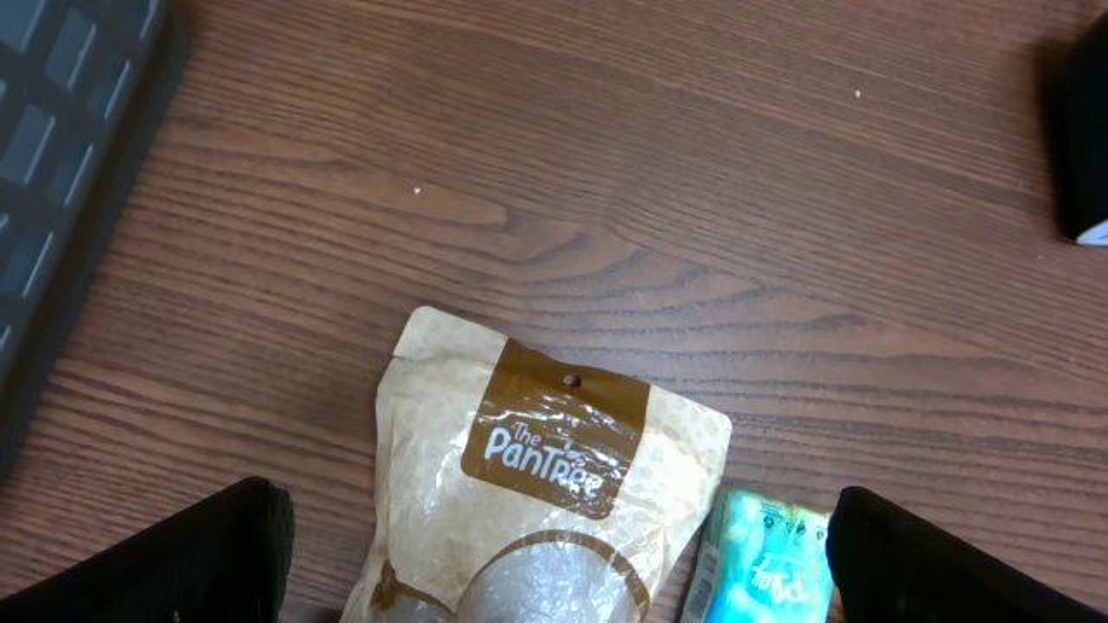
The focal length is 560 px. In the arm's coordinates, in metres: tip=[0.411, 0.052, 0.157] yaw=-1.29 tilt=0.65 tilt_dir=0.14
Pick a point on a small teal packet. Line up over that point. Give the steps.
Small teal packet: at (764, 582)
Going straight down, the gripper lands at: (518, 457)
Offset right in the picture: about 0.102 m
Offset up in the picture: about -0.051 m
Picture right, in the arm's axes = (cos(yaw), sin(yaw)) = (cos(-1.29), sin(-1.29)) = (0.277, -0.961)
Picture up, in the arm's axes = (-sin(yaw), cos(yaw)) = (0.961, 0.277)
Move = offset right * picture right + offset up * picture up = 0.102 * (0.277, -0.961) + (-0.051) * (0.961, 0.277) = (-0.021, -0.112) m
Goal = tip + move = (0.411, 0.052) + (-0.021, -0.112) = (0.390, -0.060) m
Length of the move = sqrt((-0.021)^2 + (-0.112)^2) = 0.114 m
Lined up before moving (within 0.02 m)? 0.114 >= 0.02, so no
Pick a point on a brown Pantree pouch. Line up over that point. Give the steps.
Brown Pantree pouch: at (551, 461)
Going straight down, the gripper lands at: (518, 457)
Offset right in the picture: about 0.014 m
Offset up in the picture: about -0.002 m
Picture right, in the arm's axes = (cos(yaw), sin(yaw)) = (cos(-1.29), sin(-1.29)) = (0.277, -0.961)
Picture up, in the arm's axes = (-sin(yaw), cos(yaw)) = (0.961, 0.277)
Move = offset right * picture right + offset up * picture up = 0.014 * (0.277, -0.961) + (-0.002) * (0.961, 0.277) = (0.002, -0.014) m
Goal = tip + move = (0.411, 0.052) + (0.002, -0.014) = (0.413, 0.038) m
Length of the move = sqrt(0.002^2 + (-0.014)^2) = 0.014 m
Lined up before moving (within 0.02 m)? 0.014 < 0.02, so yes
